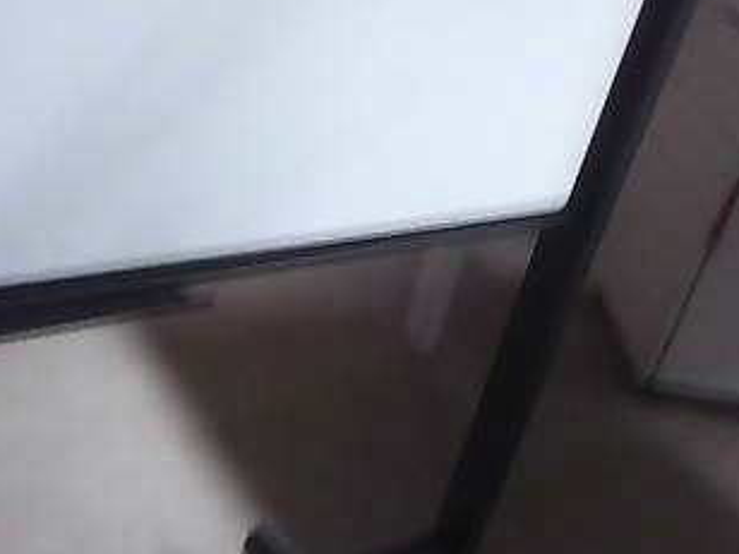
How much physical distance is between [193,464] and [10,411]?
0.843ft

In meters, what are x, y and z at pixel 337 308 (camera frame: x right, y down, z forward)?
(-0.056, 0.054, 1.884)

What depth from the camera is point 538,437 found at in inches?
66.00

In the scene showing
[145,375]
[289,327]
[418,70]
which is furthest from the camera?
[289,327]

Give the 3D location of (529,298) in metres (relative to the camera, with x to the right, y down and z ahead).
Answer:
(0.122, 0.017, 0.832)

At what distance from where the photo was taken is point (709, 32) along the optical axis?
5.568ft

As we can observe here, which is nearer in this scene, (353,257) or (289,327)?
(353,257)

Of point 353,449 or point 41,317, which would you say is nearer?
point 41,317

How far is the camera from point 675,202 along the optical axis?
1.786m

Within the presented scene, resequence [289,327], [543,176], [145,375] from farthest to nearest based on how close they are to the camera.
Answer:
[289,327]
[145,375]
[543,176]

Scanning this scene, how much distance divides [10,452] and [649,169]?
1.114 metres

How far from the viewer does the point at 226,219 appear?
0.579m

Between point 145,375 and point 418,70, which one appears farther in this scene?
point 145,375

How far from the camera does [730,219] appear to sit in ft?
5.533

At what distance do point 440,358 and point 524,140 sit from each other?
113.5cm

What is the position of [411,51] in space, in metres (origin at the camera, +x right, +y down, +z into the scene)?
(0.023, -0.122, 0.601)

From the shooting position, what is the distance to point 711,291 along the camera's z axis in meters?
1.757

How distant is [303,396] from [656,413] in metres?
0.610

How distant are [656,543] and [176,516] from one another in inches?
26.58

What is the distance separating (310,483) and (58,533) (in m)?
0.339

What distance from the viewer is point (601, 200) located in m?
0.778

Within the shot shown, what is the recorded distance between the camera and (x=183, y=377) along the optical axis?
161.6 centimetres

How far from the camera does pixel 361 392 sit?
1.681 metres
